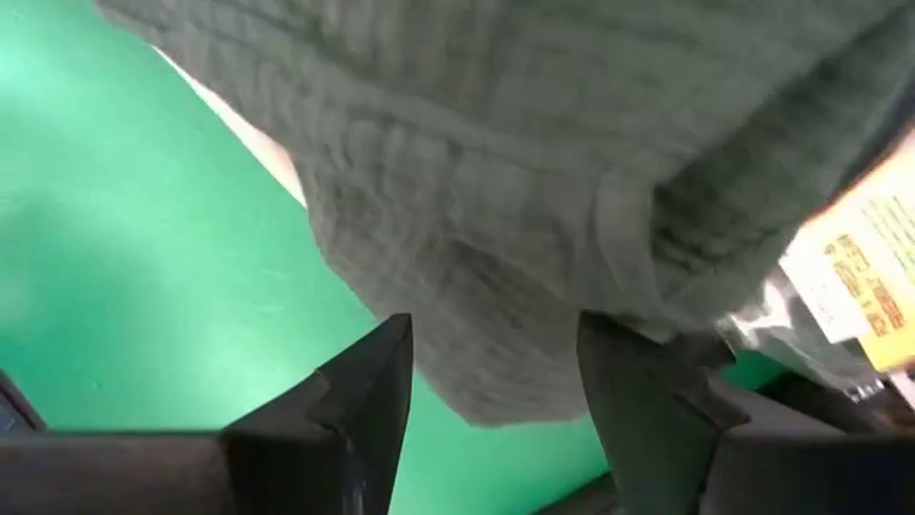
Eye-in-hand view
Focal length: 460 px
the yellow printed card located at column 865, row 272 separation from fingertips	132 millimetres
